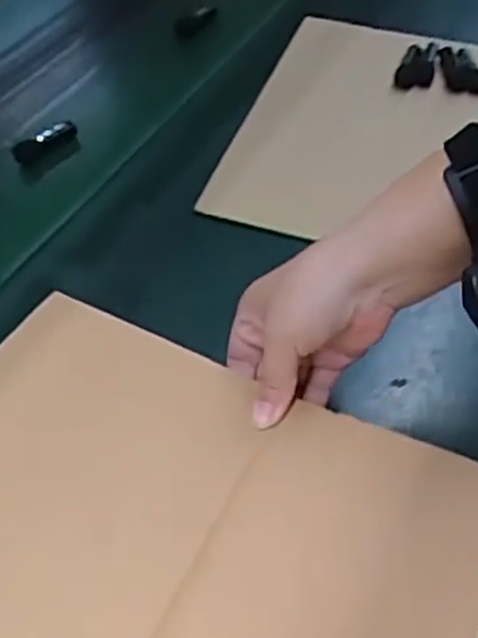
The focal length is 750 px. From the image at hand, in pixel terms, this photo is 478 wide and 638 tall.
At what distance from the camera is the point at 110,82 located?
3.437ft

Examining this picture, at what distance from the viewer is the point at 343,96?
2.261 ft

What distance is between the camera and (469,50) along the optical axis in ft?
2.349

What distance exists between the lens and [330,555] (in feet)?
1.202

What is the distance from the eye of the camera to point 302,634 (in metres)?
0.346

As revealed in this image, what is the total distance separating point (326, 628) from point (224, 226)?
1.079ft

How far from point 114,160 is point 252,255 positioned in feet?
0.781

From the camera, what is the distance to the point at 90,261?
572 millimetres

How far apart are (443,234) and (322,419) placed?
0.121 m

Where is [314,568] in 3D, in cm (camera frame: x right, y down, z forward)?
(3.7, 12.1, 36.2)

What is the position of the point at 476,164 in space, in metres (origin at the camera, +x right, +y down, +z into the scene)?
(0.117, -0.076, 0.370)

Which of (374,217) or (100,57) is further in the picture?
(100,57)

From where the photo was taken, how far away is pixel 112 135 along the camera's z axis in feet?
3.891

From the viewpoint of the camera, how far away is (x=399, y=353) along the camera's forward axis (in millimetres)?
500

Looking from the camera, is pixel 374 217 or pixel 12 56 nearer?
pixel 374 217

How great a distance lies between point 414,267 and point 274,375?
95 mm

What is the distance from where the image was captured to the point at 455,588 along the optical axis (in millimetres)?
357

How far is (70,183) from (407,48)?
34.7 cm

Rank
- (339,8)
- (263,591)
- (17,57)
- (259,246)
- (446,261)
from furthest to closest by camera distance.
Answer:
(339,8), (17,57), (259,246), (446,261), (263,591)

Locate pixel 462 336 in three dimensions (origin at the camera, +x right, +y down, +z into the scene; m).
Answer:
(0.150, 0.012, 0.506)

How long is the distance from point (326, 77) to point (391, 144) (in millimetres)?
88

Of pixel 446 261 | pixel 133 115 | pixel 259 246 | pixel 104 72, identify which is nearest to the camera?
pixel 446 261

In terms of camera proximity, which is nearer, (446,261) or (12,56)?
(446,261)
